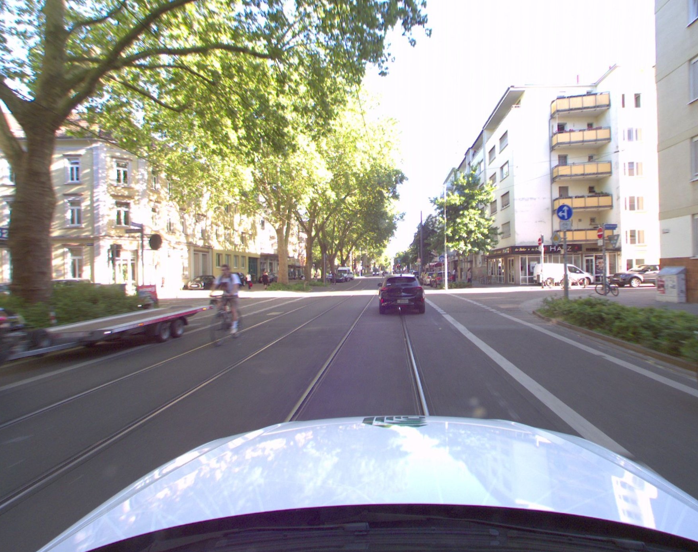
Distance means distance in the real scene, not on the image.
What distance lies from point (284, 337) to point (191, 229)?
3658cm

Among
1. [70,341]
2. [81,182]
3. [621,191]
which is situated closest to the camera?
[70,341]

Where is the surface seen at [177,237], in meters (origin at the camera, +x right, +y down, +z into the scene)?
(-16.65, -3.74, 40.13)

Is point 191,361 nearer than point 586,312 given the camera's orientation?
Yes

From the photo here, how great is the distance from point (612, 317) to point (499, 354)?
12.9 ft

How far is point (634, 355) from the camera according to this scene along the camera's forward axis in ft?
22.2

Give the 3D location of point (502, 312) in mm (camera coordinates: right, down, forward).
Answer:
(5644, 1308, 13464)

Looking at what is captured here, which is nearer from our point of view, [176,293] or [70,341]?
[70,341]

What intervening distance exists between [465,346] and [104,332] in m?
7.07

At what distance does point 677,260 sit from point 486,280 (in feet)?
76.6

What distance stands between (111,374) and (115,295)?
7419 millimetres

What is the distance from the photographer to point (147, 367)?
6.91 meters

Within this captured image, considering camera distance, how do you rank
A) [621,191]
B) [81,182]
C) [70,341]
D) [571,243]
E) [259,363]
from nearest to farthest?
1. [259,363]
2. [70,341]
3. [621,191]
4. [571,243]
5. [81,182]

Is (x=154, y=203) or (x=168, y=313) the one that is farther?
(x=154, y=203)

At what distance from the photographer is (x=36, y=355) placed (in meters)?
7.62

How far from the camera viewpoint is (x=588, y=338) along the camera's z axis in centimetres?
840

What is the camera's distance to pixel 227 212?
52.4 metres

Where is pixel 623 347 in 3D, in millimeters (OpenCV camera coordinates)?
(5661, 1460, 7347)

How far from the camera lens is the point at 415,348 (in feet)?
24.5

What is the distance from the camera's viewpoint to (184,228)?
41590mm

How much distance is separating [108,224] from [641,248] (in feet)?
142

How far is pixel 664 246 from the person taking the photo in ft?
46.1

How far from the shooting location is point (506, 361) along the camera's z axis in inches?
252
